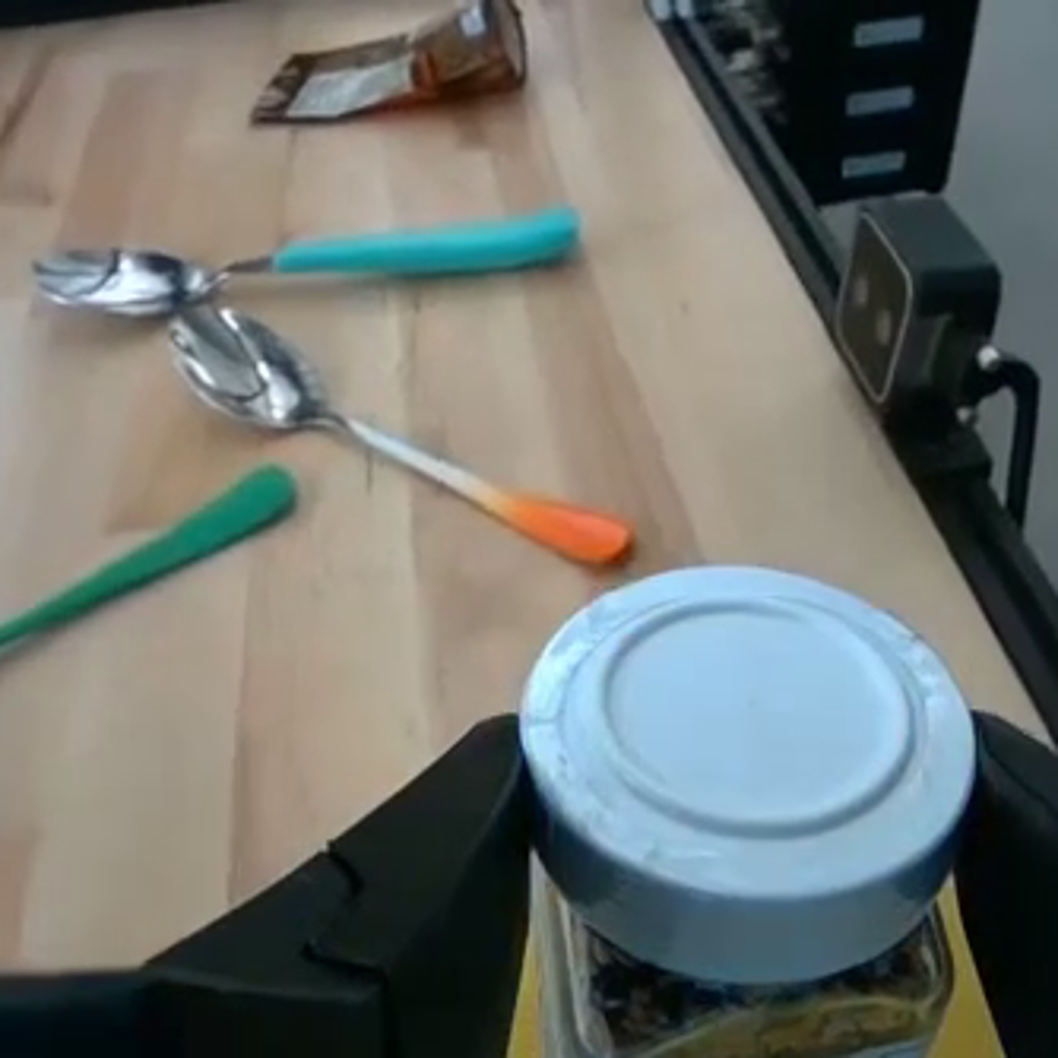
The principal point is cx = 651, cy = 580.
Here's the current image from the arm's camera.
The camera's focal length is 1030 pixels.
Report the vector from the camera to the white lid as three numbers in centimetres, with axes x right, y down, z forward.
(0.9, 1.2, 9.7)
